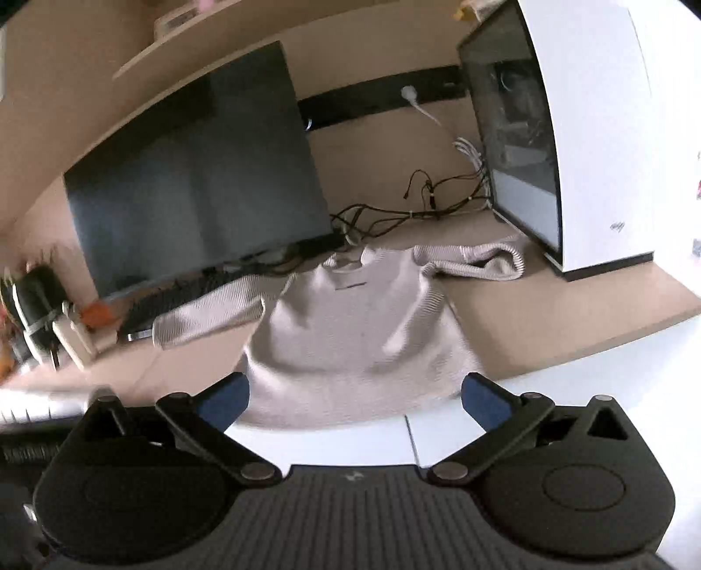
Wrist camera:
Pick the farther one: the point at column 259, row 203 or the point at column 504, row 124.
the point at column 259, row 203
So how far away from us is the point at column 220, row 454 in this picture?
around 6.1 centimeters
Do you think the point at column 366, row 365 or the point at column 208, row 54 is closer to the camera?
the point at column 366, row 365
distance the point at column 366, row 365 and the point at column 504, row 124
around 47.4 centimeters
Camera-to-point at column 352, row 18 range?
around 56.5 centimeters
